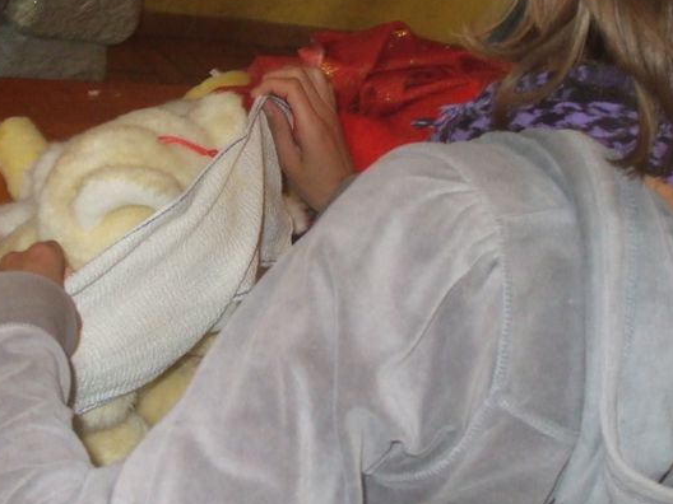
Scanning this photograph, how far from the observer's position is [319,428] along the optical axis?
540mm

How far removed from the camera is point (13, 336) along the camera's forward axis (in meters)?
0.67

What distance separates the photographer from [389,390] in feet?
1.77

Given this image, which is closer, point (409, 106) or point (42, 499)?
point (42, 499)

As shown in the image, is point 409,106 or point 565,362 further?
point 409,106

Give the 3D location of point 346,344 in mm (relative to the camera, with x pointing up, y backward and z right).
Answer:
(-53, -540, 5)

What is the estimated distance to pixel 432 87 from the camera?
4.37 feet

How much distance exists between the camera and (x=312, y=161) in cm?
111

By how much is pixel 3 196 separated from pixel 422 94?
60 cm

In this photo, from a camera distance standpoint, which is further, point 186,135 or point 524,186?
point 186,135

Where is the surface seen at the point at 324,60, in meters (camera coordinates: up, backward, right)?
(0.28, -1.31, -0.02)

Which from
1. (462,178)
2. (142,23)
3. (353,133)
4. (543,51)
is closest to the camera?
(462,178)

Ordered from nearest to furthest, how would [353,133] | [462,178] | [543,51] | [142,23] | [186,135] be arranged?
[462,178], [543,51], [186,135], [353,133], [142,23]

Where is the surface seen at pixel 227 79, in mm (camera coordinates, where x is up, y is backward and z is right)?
(241, -1264, -152)

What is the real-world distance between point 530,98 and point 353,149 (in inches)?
22.2

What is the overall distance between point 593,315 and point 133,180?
1.61 feet

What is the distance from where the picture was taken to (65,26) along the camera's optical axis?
5.84ft

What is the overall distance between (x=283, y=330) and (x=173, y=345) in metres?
0.38

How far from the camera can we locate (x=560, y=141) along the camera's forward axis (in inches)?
23.7

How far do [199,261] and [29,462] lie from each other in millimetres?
336

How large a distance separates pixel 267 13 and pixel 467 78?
186 cm

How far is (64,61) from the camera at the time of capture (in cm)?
186

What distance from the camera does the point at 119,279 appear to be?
84 centimetres
